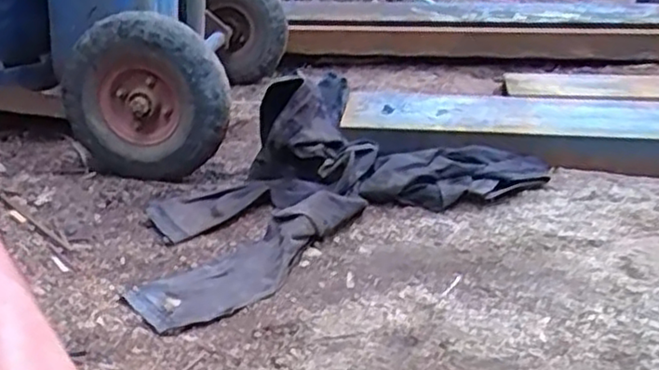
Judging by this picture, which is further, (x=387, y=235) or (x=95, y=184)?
(x=95, y=184)

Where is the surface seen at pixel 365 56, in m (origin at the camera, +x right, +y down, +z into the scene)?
(0.080, -0.288, 1.579)

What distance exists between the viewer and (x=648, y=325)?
66.1 cm

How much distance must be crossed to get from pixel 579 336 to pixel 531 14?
1186 millimetres

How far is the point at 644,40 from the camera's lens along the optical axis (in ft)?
5.343

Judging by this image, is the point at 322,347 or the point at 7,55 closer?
the point at 322,347

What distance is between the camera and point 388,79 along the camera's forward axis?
153.7 centimetres

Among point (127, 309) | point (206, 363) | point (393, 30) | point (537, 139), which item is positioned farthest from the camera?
point (393, 30)

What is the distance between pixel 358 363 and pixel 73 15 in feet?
2.660

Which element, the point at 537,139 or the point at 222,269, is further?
the point at 537,139

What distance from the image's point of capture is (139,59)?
967 mm

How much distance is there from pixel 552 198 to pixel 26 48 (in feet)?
2.916

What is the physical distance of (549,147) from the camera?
3.270 feet

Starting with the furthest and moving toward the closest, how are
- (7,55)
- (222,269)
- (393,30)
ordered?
1. (393,30)
2. (7,55)
3. (222,269)

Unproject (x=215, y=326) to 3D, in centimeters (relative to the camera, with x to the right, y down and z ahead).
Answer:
(-11.3, 14.0, 68.5)

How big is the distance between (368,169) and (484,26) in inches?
28.78

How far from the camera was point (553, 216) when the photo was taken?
882 mm

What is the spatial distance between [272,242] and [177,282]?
122 millimetres

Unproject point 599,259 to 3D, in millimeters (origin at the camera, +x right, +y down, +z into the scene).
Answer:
(300, 83, 788)

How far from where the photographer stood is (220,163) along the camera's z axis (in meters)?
1.089

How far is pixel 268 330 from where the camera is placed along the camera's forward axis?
67.8 cm

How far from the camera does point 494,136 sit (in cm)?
100.9

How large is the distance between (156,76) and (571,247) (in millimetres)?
585
